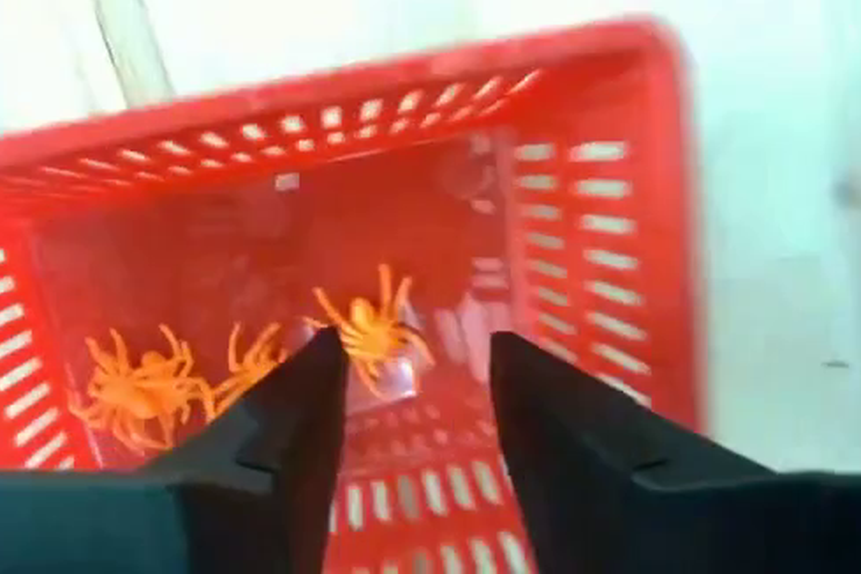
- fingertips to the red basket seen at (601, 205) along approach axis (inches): 0.4
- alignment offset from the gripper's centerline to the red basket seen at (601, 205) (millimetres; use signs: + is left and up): -34, 28
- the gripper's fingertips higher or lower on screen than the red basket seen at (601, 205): lower
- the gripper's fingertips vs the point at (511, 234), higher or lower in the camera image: lower
